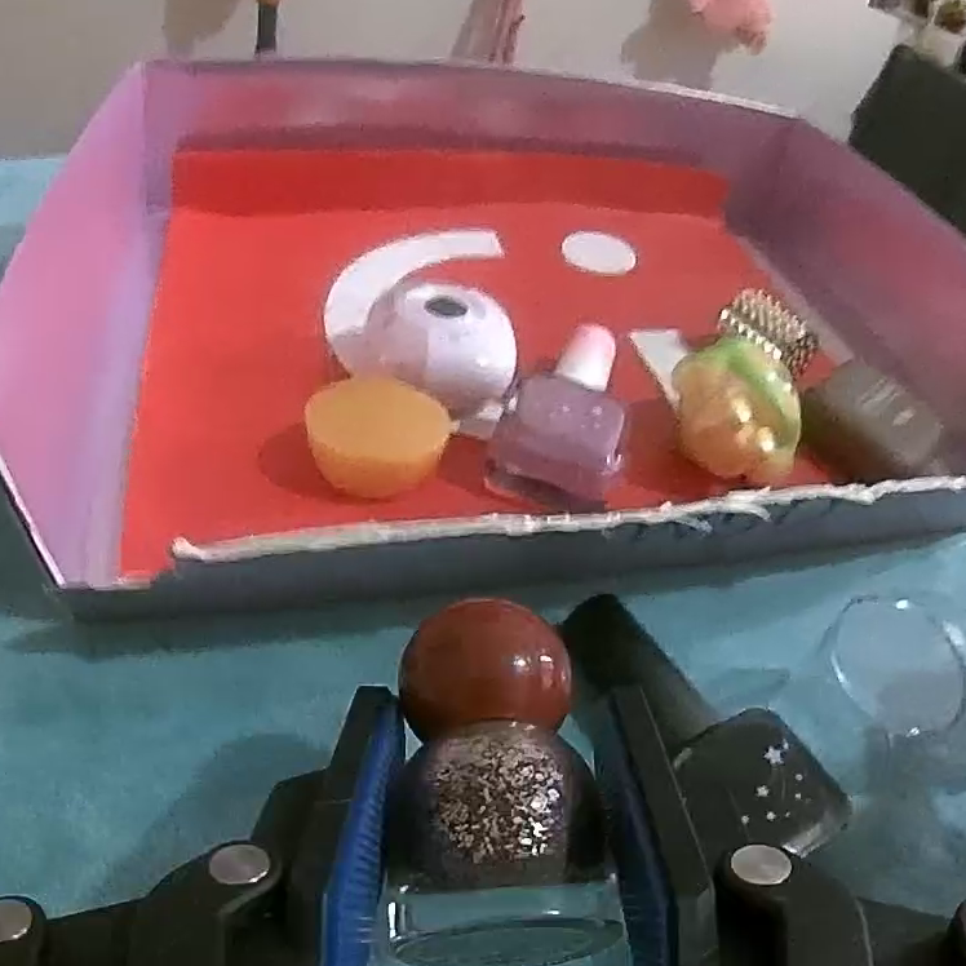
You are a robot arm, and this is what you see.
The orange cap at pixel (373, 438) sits 19.5 cm from the camera.
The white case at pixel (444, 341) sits 22.1 cm from the camera.
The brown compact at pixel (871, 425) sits 23.9 cm from the camera.
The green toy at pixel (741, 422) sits 21.0 cm from the camera.
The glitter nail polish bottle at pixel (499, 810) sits 9.5 cm from the camera.
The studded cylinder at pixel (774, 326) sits 26.3 cm from the camera.
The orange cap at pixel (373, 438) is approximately 3.7 cm in width.
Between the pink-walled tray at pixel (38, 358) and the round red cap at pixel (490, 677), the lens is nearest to the round red cap.
